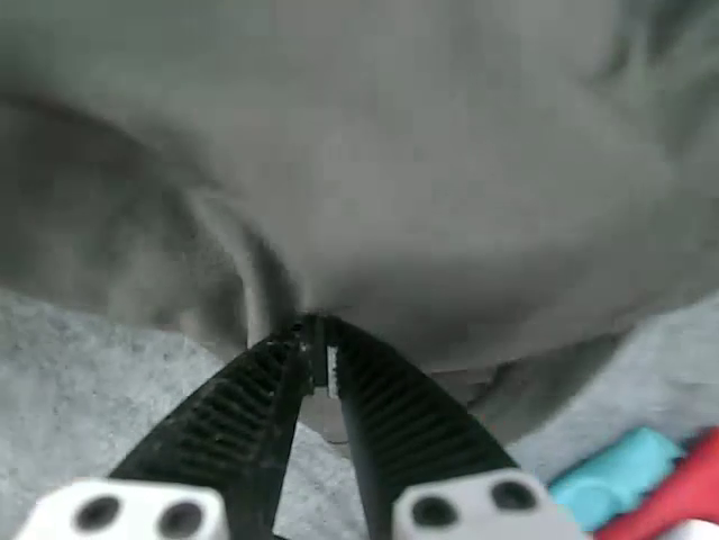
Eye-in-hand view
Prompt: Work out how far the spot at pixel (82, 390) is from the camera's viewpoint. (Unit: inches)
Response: 6.9 in.

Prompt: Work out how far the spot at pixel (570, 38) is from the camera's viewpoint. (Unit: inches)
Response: 5.2 in.

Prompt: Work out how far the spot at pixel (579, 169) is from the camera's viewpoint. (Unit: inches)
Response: 5.4 in.

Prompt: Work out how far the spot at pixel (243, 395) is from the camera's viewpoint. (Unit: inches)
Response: 4.0 in.

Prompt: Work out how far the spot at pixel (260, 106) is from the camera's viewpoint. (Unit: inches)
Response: 5.3 in.

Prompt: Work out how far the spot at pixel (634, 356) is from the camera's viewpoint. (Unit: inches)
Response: 6.3 in.

